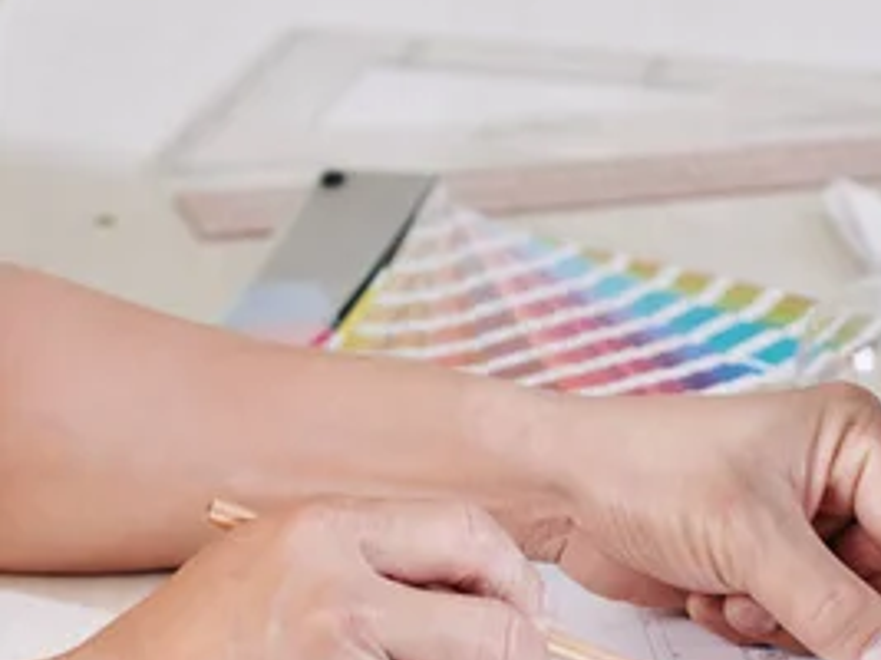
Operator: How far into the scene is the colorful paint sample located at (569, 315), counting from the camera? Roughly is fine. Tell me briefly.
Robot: 5 feet.
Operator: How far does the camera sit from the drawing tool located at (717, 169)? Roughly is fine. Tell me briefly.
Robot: 6 feet, roughly.
